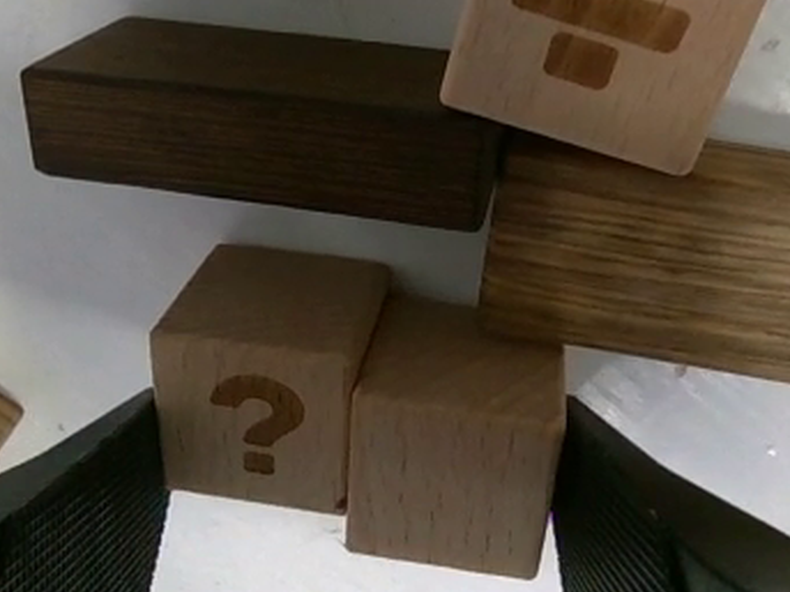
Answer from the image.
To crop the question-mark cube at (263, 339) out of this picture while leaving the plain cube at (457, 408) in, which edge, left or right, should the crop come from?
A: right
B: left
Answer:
B
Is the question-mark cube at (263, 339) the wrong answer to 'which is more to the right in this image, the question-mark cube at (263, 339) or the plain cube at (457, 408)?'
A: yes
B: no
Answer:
A
